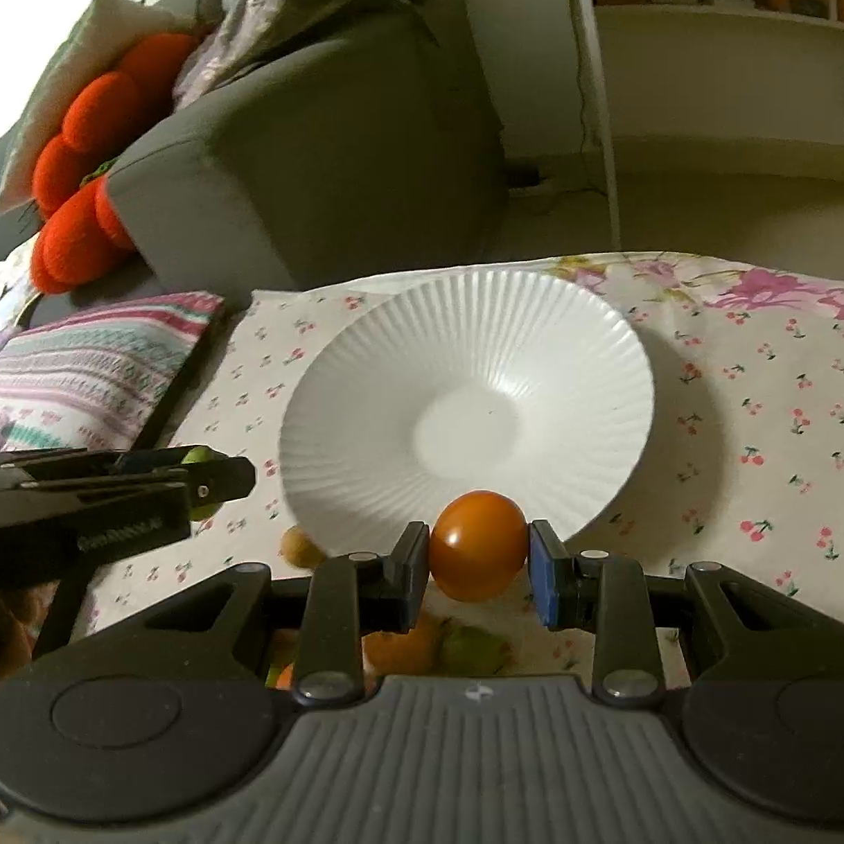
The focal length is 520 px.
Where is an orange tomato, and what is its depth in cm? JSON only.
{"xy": [479, 538], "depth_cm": 13.3}
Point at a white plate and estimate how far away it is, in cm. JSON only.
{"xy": [513, 385], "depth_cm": 32.0}
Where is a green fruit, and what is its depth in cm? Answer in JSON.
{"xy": [471, 651], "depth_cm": 21.4}
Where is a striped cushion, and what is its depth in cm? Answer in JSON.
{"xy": [86, 379], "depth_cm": 36.8}
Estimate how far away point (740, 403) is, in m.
0.286
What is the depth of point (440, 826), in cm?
3.6
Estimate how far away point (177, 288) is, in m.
0.476
